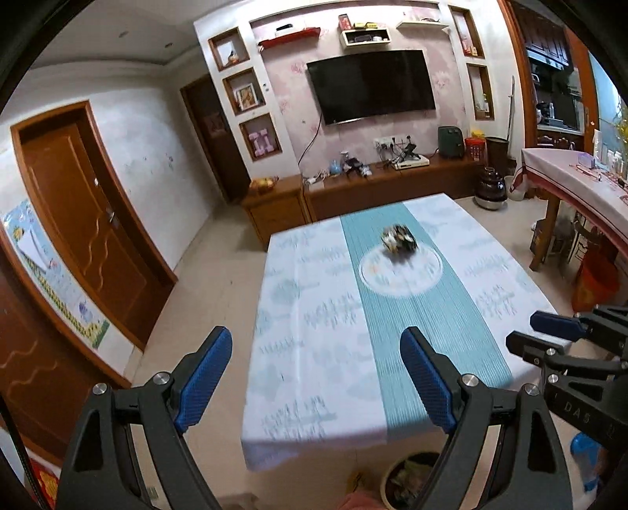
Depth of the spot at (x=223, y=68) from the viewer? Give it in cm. around 141 centimeters
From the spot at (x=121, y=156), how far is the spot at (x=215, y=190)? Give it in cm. around 189 centimeters
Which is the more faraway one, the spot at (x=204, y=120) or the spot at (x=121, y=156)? the spot at (x=204, y=120)
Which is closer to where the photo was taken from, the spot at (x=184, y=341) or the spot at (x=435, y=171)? the spot at (x=184, y=341)
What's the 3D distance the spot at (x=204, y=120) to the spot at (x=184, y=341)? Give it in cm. around 306 centimeters
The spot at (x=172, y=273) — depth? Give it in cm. around 215 centimeters
